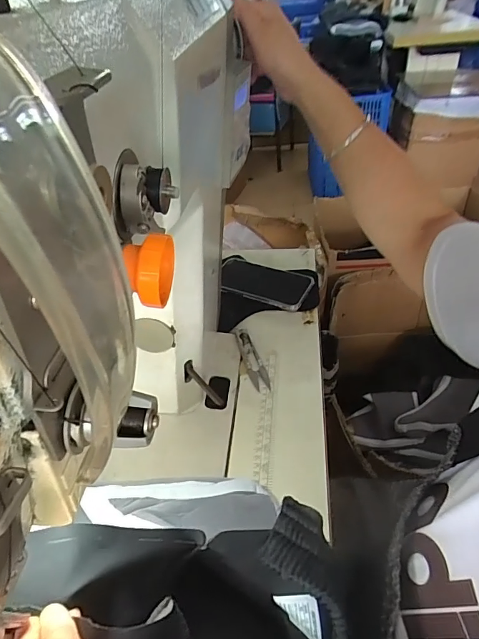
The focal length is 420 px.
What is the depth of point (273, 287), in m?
0.694
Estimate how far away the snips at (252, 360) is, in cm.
59.2
